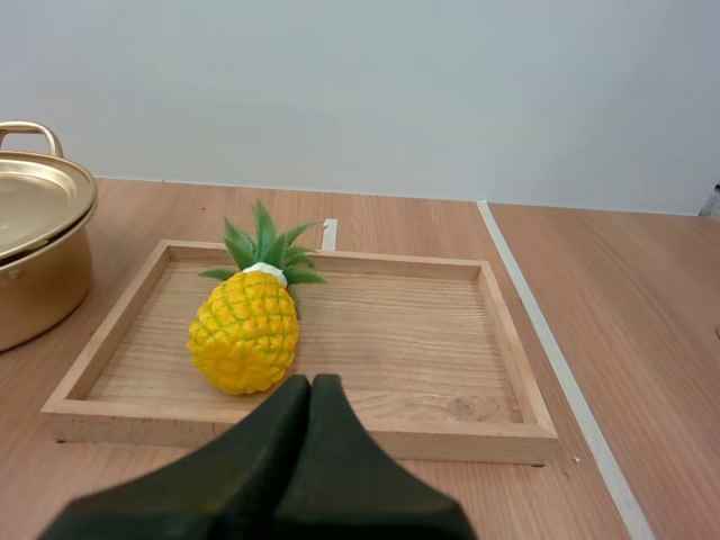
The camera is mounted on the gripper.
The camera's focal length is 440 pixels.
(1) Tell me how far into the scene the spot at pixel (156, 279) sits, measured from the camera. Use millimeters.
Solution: 319 millimeters
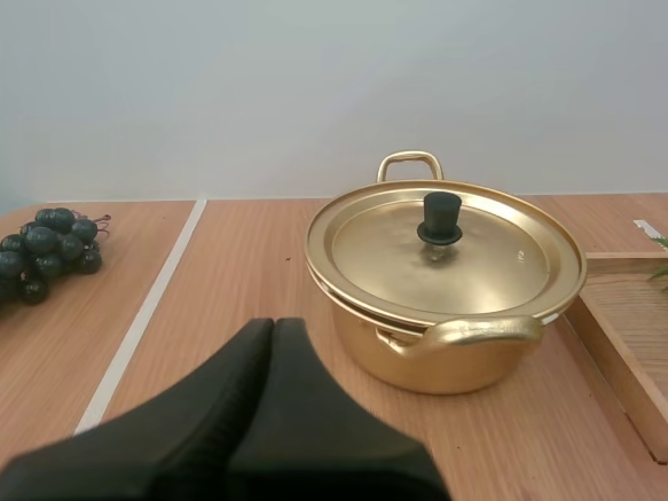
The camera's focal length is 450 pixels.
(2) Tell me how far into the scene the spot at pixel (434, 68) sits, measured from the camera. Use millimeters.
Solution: 418 millimeters
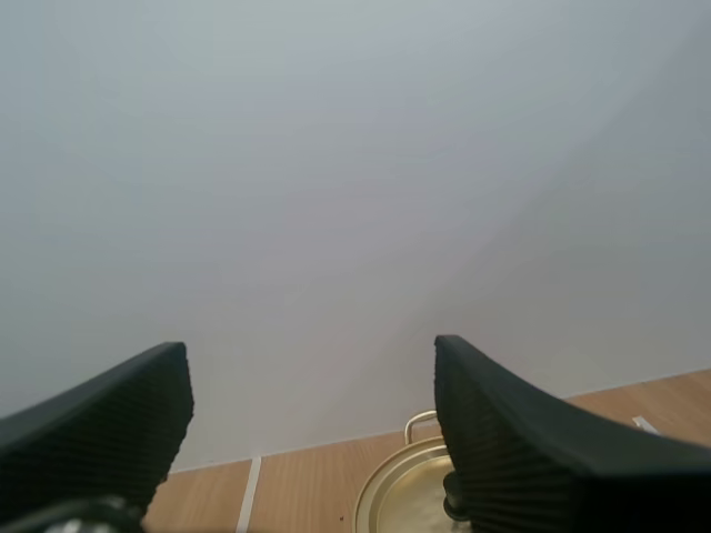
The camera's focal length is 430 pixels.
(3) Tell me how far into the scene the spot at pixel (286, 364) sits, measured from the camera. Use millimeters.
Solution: 503 millimeters
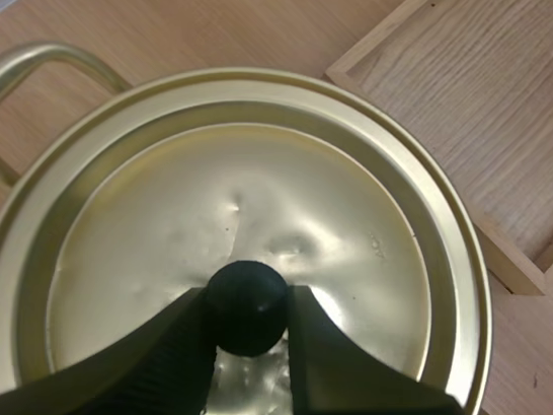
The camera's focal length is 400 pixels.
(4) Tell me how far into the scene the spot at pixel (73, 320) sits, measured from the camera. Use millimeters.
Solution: 128 millimeters
